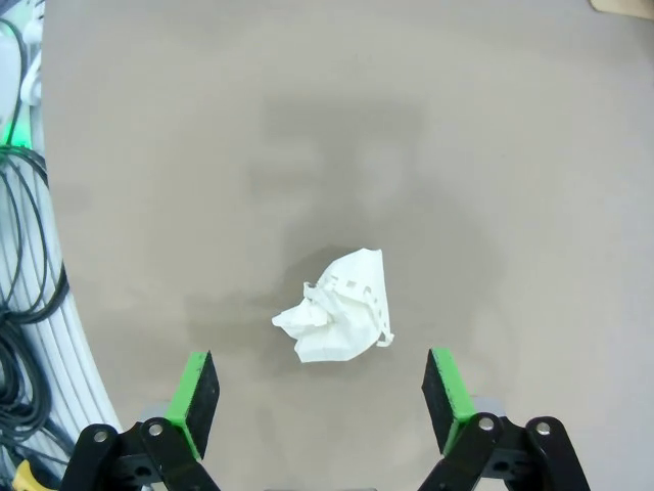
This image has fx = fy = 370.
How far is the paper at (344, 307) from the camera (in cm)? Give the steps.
Physical size ≈ 5.3 cm
Edges: (284, 329), (386, 293)
Size in pixels = √((386 - 284)² + (329 - 293)²) = 108 px
Depth = focal length × physical size / size in pixels = 370 × 5.3 / 108 = 18.2 cm
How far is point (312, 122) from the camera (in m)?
0.175
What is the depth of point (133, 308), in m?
0.194
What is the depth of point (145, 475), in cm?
8.4
